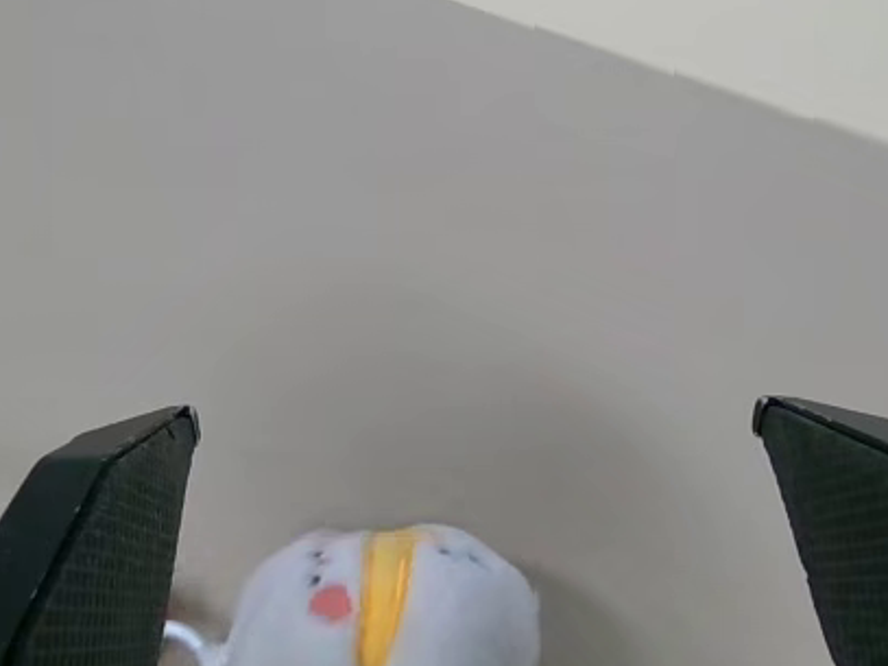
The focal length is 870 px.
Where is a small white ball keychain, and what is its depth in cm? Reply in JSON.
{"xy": [385, 645], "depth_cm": 16.5}
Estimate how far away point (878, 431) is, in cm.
8.4
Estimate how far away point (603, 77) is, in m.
0.36
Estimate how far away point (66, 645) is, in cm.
6.7
